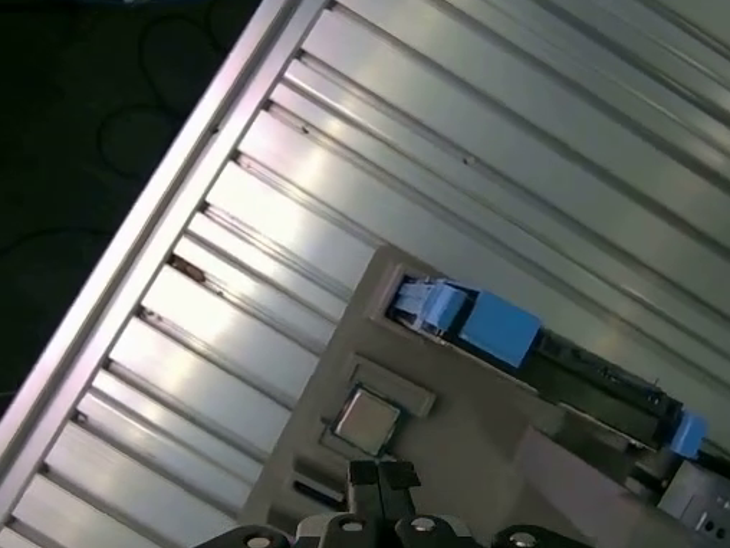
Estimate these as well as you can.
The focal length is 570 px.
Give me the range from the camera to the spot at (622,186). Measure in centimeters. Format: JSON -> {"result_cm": 39.0}
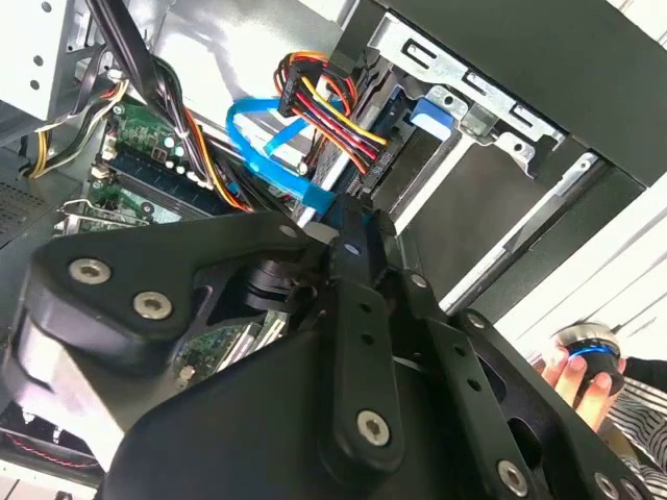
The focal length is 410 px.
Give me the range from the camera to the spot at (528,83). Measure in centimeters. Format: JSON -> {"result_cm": 13.9}
